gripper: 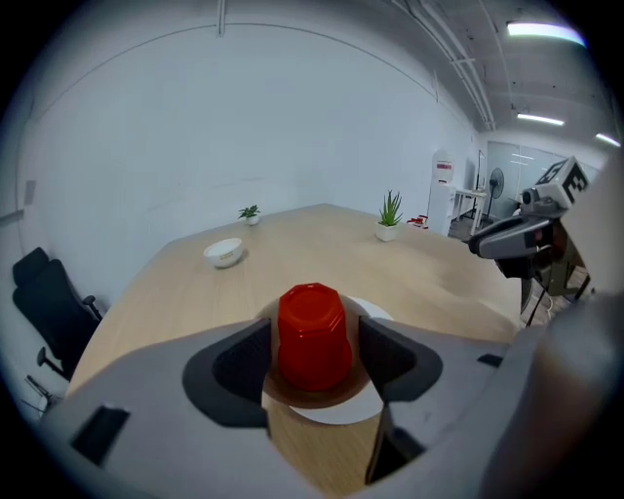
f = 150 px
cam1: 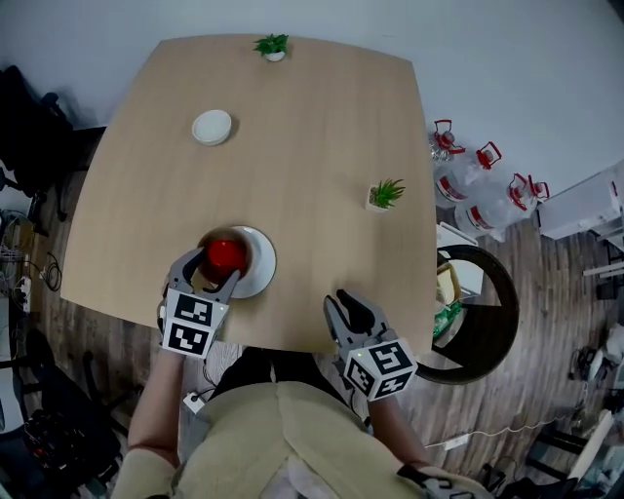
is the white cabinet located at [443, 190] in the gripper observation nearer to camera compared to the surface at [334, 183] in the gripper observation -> no
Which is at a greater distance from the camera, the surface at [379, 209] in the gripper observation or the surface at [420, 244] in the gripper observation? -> the surface at [379, 209] in the gripper observation
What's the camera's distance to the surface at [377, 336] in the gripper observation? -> 6.7cm
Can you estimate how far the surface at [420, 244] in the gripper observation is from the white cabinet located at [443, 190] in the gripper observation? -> 205.2cm
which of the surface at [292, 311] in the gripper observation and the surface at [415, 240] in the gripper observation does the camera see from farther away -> the surface at [415, 240] in the gripper observation
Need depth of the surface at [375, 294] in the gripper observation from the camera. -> 22.0cm
